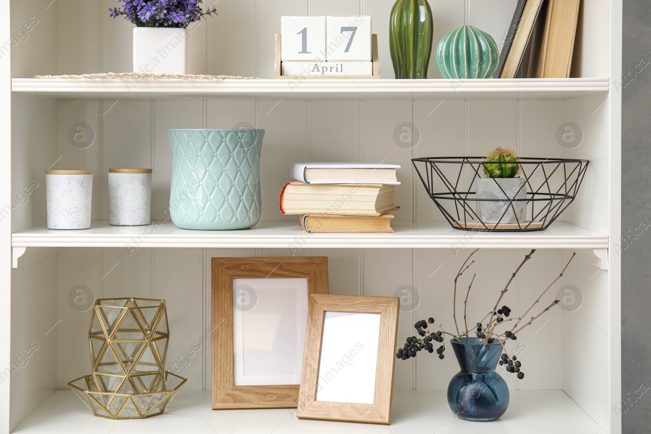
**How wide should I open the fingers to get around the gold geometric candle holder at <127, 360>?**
0.19 m

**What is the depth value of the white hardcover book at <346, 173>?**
1.22 m

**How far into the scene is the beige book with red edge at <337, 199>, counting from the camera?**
1.22 m

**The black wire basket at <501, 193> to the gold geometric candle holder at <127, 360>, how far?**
0.64 m

